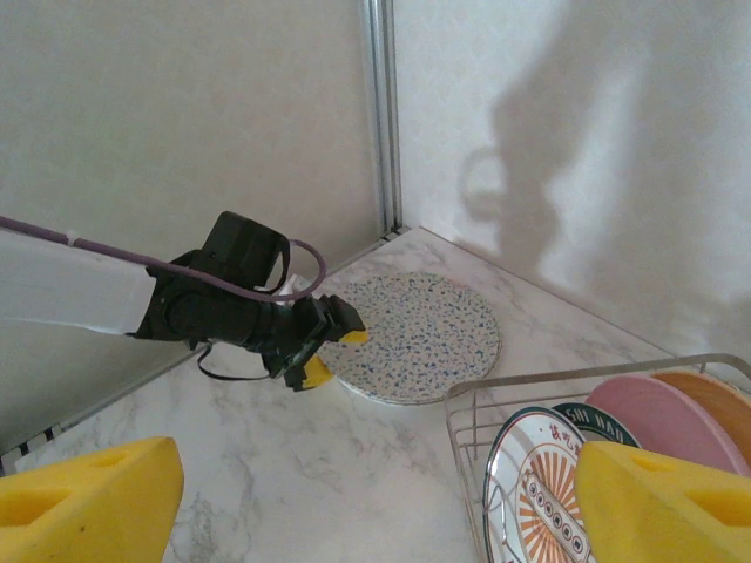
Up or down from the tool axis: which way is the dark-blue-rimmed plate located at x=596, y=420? down
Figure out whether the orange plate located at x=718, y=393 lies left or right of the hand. right
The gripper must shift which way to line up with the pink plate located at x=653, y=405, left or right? right
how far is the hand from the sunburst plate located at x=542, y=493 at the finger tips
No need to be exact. approx. 35 centimetres
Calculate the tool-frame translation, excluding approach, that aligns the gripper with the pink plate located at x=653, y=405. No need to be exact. right 21 centimetres / down 16 centimetres
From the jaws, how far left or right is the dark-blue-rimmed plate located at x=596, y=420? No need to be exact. right 17 centimetres
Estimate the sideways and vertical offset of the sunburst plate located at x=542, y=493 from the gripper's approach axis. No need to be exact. right 14 centimetres / down 25 centimetres
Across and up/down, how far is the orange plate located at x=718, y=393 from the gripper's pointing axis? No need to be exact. right 25 centimetres / down 14 centimetres
